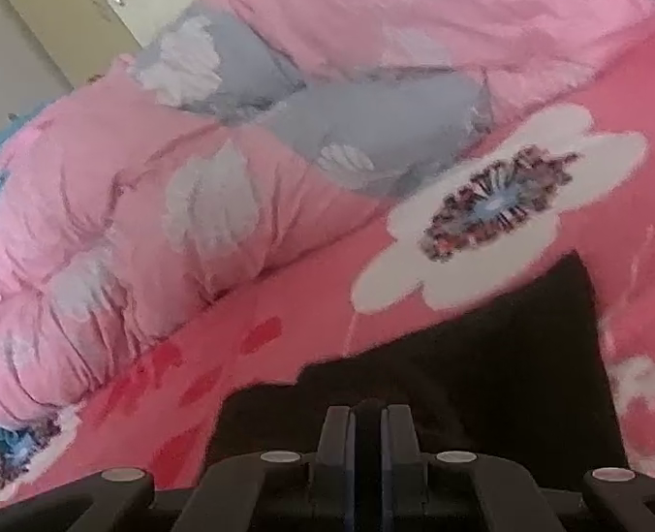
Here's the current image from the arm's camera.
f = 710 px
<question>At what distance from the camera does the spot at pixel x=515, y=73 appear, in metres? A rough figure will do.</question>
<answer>0.59 metres</answer>
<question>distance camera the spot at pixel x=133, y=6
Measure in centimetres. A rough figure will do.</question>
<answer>220 centimetres</answer>
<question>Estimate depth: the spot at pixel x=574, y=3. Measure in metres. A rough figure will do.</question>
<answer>0.54 metres</answer>
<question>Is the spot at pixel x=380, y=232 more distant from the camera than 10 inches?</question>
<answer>Yes</answer>
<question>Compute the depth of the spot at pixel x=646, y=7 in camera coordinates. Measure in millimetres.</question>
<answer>532 millimetres</answer>
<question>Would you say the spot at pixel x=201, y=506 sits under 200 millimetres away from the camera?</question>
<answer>Yes</answer>
